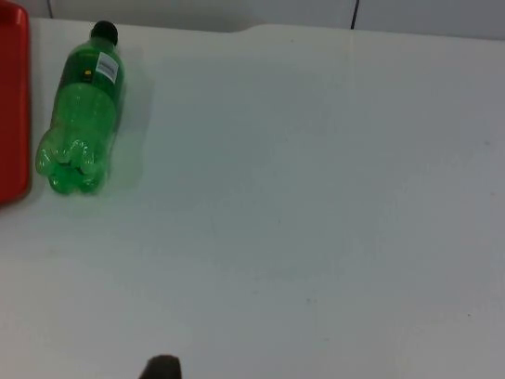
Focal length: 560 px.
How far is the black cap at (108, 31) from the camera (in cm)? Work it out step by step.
Real size ≈ 2.6 cm
Opposite edges: (94, 27), (117, 34)
Size in the image = √((117 − 94)² + (34 − 27)²) = 24 px
Depth = focal length × real size ÷ size in the image = 560 × 2.6 ÷ 24 = 60.7 cm
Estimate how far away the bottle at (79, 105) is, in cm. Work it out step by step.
Real size ≈ 6.0 cm
Opposite edges: (56, 98), (117, 118)
Size in the image = √((117 − 56)² + (118 − 98)²) = 64 px
Depth = focal length × real size ÷ size in the image = 560 × 6.0 ÷ 64 = 52.5 cm
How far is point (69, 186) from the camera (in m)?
0.512
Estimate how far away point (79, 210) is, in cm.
51.2
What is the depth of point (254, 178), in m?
0.535
